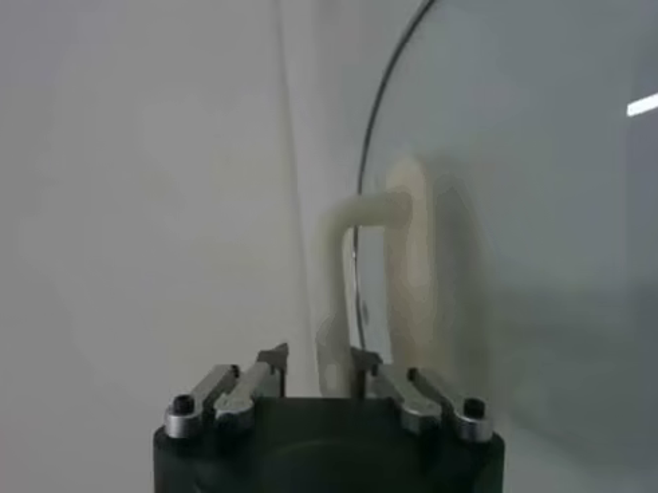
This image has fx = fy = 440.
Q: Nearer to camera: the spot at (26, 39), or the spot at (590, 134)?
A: The spot at (590, 134)
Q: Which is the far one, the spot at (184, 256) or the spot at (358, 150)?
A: The spot at (184, 256)
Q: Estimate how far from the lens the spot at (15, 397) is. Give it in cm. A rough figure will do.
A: 44 cm
